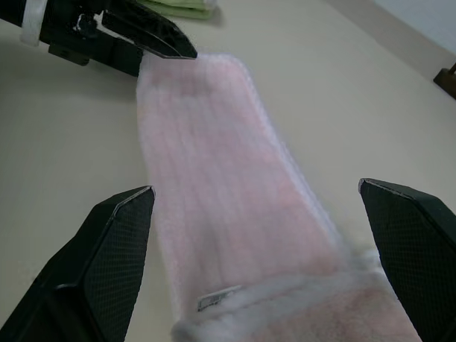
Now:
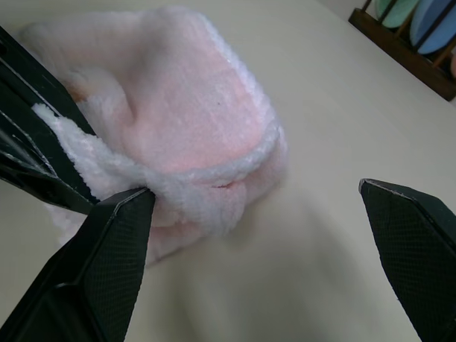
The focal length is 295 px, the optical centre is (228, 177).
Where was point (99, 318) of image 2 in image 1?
on the gripper
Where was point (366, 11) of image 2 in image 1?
[455, 72]
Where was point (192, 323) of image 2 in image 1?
out of view
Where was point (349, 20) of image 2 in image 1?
[433, 80]
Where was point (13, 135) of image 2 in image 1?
moved
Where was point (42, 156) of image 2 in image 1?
moved
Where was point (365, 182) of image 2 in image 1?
on the gripper
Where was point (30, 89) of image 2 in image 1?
moved
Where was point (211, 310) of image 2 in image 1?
out of view
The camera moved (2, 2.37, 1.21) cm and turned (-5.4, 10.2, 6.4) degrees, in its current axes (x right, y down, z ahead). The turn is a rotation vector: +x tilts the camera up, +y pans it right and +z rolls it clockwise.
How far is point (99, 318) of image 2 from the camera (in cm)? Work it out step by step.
Same point in image 1: it moves with the camera, so can't triangulate
Depth ~ 6.1 cm
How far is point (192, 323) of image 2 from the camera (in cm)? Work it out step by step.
Same point in image 1: out of view, so can't triangulate
Depth ~ 13.1 cm
